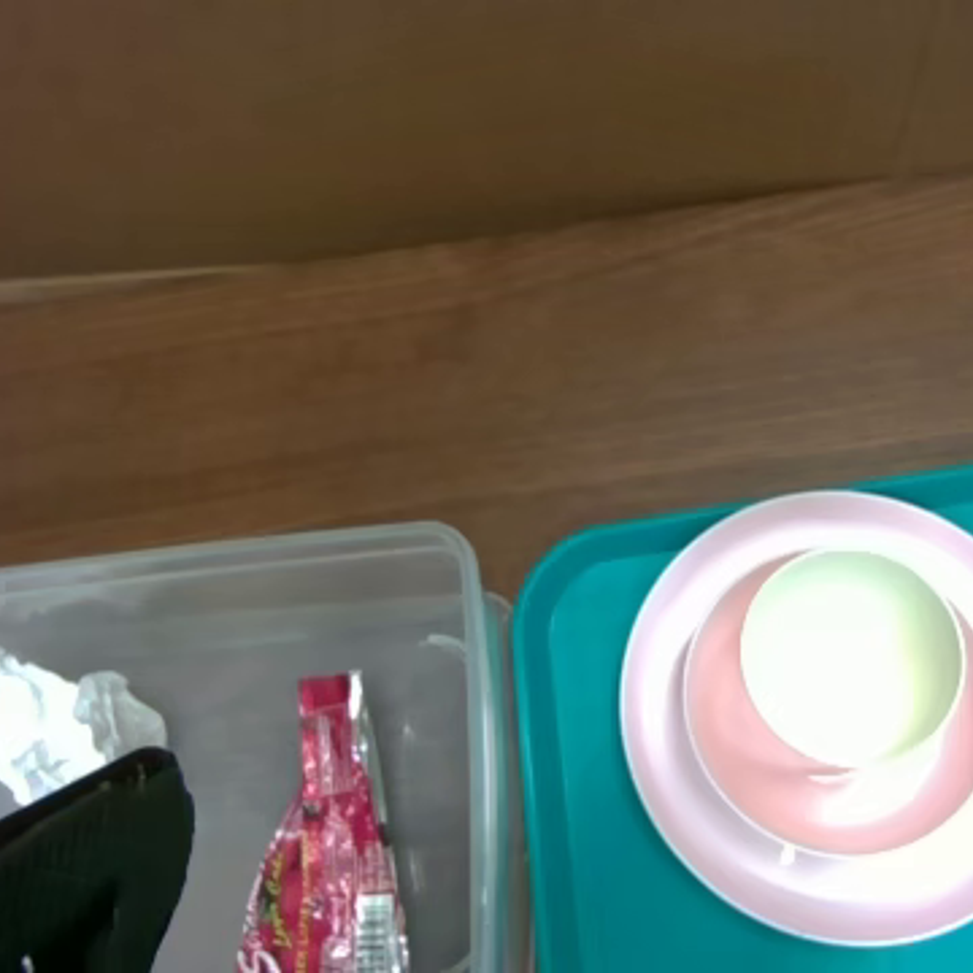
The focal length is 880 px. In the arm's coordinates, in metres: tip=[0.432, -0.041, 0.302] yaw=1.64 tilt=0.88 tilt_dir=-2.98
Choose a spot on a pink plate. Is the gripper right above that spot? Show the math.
Pink plate: at (871, 901)
Going straight down, the gripper lands at: (689, 856)
Offset right in the picture ≈ 0.070 m
Offset up in the picture ≈ -0.016 m
Picture right, in the arm's axes = (cos(yaw), sin(yaw)) = (cos(1.64), sin(1.64)) = (-0.069, 0.998)
Picture up, in the arm's axes = (-sin(yaw), cos(yaw)) = (-0.998, -0.069)
Move = offset right · picture right + offset up · picture up = 0.070 · (-0.069, 0.998) + (-0.016) · (-0.998, -0.069) = (0.011, 0.071) m
New position = tip + move = (0.432, -0.041) + (0.011, 0.071) = (0.443, 0.030) m
Length of the move = √(0.011² + 0.071²) = 0.072 m
Lined up (within 0.02 m)? 0.072 ≥ 0.02, so no
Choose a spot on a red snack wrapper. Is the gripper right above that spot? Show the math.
Red snack wrapper: at (325, 922)
Going straight down, the gripper lands at: (689, 856)
Offset right in the picture ≈ -0.149 m
Offset up in the picture ≈ -0.026 m
Picture right, in the arm's axes = (cos(yaw), sin(yaw)) = (cos(1.64), sin(1.64)) = (-0.069, 0.998)
Picture up, in the arm's axes = (-sin(yaw), cos(yaw)) = (-0.998, -0.069)
Move = offset right · picture right + offset up · picture up = -0.149 · (-0.069, 0.998) + (-0.026) · (-0.998, -0.069) = (0.036, -0.147) m
New position = tip + move = (0.432, -0.041) + (0.036, -0.147) = (0.468, -0.188) m
Length of the move = √(0.036² + (-0.147)²) = 0.151 m
Lined up (within 0.02 m)? 0.151 ≥ 0.02, so no
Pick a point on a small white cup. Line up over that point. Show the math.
Small white cup: at (855, 639)
Going straight down, the gripper lands at: (689, 856)
Offset right in the picture ≈ 0.062 m
Offset up in the picture ≈ 0.068 m
Picture right, in the arm's axes = (cos(yaw), sin(yaw)) = (cos(1.64), sin(1.64)) = (-0.069, 0.998)
Picture up, in the arm's axes = (-sin(yaw), cos(yaw)) = (-0.998, -0.069)
Move = offset right · picture right + offset up · picture up = 0.062 · (-0.069, 0.998) + 0.068 · (-0.998, -0.069) = (-0.072, 0.057) m
New position = tip + move = (0.432, -0.041) + (-0.072, 0.057) = (0.360, 0.016) m
Length of the move = √((-0.072)² + 0.057²) = 0.092 m
Lined up before the move (within 0.02 m)? 0.092 ≥ 0.02, so no
